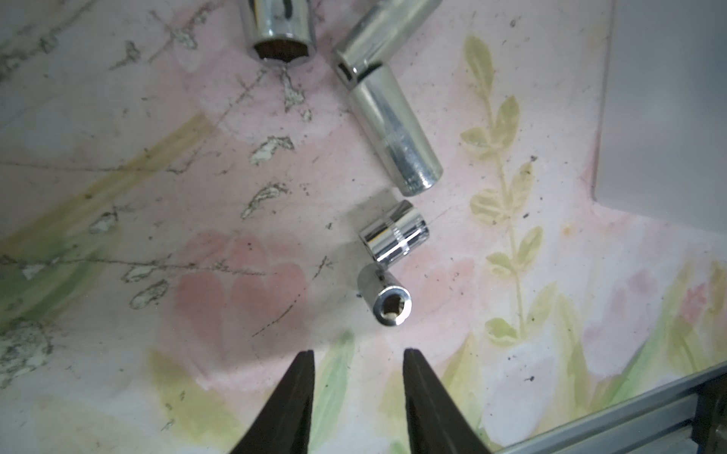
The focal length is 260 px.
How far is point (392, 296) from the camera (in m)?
0.10
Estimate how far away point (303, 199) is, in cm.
11.1
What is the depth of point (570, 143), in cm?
14.0
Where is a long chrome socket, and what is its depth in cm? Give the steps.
Pixel: (276, 21)
Edges: (244, 33), (314, 33)
Span in the image = 314 − 244 = 70 px
Actual span ≈ 2.2 cm
Distance from the camera = focal length × actual span / span in the image = 260 × 2.2 / 70 = 8.2 cm
